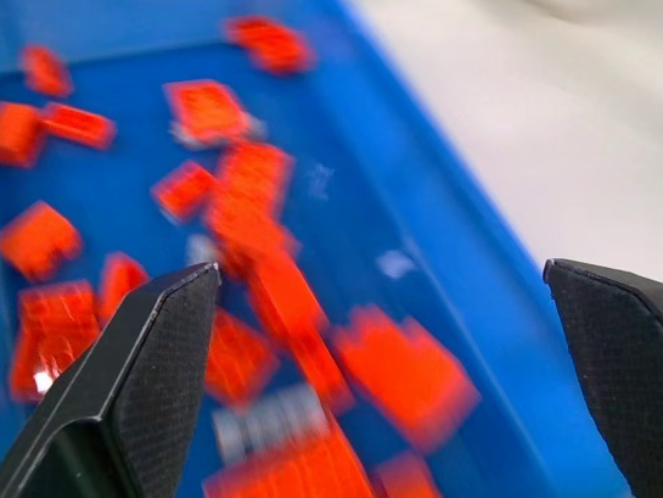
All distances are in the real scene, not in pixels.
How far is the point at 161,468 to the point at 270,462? 5.1 inches
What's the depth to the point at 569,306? 3.7 inches
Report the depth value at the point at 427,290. 9.8 inches
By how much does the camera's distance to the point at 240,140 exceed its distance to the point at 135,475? 8.2 inches
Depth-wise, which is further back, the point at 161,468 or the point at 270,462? the point at 270,462
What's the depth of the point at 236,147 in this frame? 10.5 inches
